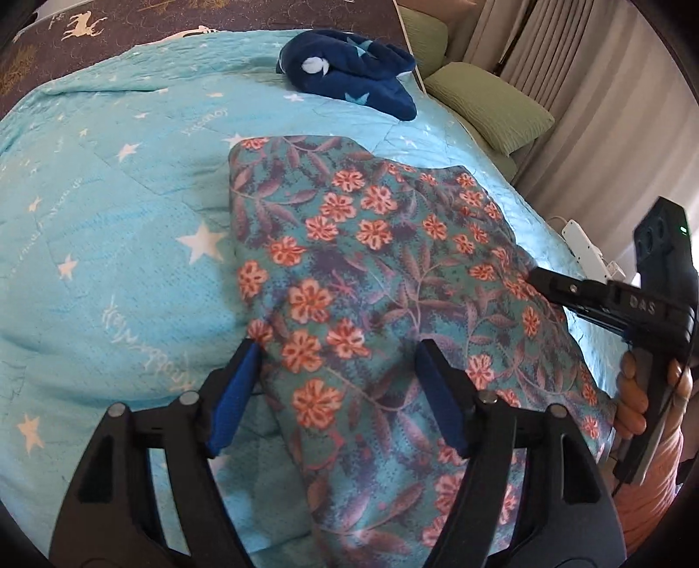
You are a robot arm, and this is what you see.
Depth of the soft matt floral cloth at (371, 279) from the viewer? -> 12.5cm
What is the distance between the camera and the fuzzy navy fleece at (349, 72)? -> 30.8cm
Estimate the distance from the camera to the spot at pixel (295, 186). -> 15.0cm
